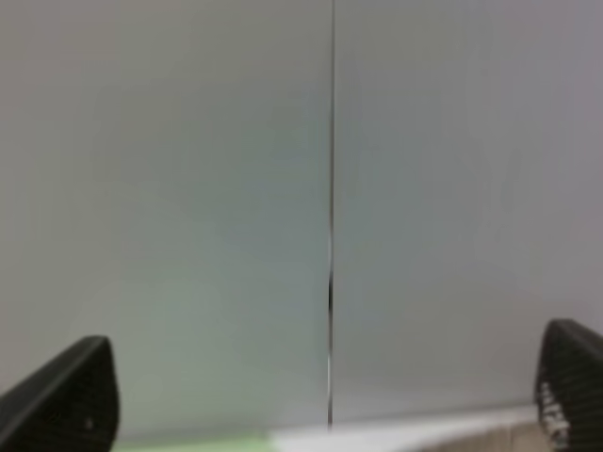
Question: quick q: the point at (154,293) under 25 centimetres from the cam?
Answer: nope

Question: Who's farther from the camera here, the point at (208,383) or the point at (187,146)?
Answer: point at (208,383)

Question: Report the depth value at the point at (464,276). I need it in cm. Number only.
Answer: 67.2

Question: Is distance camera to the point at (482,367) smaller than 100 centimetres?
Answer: yep

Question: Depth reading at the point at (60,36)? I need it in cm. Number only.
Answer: 52.2

